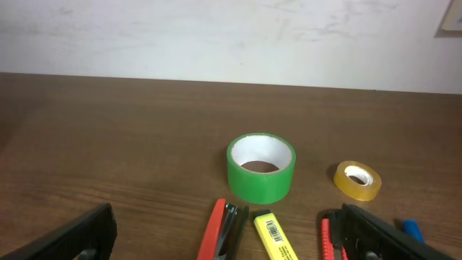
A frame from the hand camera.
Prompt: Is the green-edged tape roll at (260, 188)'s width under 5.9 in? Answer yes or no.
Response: yes

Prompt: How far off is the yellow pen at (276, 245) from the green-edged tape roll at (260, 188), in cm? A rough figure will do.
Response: 7 cm

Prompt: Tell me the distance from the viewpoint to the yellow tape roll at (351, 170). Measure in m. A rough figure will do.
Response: 0.32 m

